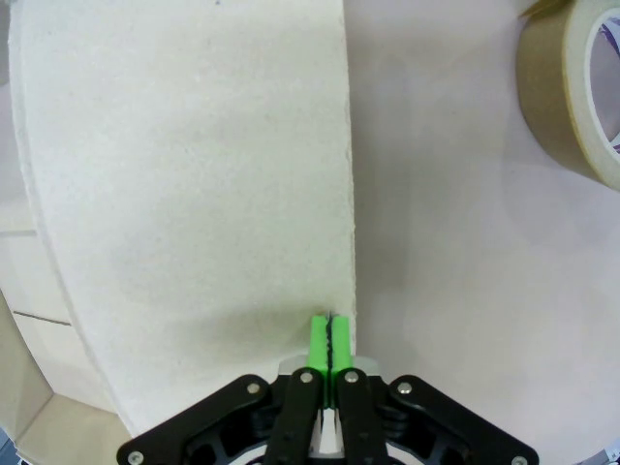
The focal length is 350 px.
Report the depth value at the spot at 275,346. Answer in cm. 13.7
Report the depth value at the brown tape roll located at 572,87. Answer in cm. 10.6
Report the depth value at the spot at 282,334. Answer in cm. 13.5
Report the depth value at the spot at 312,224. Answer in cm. 11.9
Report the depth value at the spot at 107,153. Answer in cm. 10.3
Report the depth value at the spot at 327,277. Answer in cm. 12.8
